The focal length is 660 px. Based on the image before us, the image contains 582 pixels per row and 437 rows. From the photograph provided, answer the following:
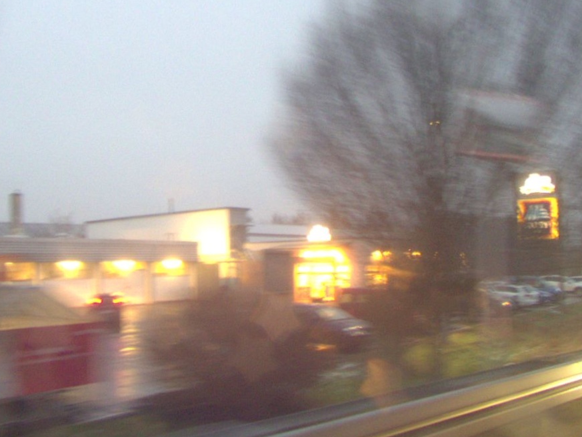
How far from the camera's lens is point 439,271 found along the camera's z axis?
11676 millimetres

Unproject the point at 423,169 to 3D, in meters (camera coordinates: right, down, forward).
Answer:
(2.00, -0.72, 10.67)

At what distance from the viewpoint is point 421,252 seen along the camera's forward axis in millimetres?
10849

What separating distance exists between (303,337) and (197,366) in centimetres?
229

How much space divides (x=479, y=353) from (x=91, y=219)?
53155 millimetres

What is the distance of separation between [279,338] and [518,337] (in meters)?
19.5

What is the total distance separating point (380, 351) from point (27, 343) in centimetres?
1284

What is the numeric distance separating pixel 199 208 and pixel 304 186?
48.1 m

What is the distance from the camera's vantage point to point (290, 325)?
13.4 m

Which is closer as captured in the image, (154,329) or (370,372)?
(154,329)

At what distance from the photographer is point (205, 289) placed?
531 inches

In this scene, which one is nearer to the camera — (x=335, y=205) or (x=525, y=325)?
(x=335, y=205)

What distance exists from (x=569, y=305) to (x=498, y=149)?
125 feet

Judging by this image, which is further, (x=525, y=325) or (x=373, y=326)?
(x=525, y=325)

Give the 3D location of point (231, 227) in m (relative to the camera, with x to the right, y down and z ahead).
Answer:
(-5.35, 0.73, 57.91)

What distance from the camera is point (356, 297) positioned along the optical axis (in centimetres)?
2103

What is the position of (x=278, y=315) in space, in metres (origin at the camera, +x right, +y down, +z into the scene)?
(-0.28, 1.91, 13.64)

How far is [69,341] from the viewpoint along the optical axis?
11.4 meters

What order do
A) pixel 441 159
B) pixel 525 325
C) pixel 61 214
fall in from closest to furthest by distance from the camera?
pixel 441 159 < pixel 525 325 < pixel 61 214

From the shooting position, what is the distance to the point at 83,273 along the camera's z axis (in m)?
45.5

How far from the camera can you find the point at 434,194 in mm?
10856

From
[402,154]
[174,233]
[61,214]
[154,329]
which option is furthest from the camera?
[61,214]

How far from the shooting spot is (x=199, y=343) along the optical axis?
41.4ft
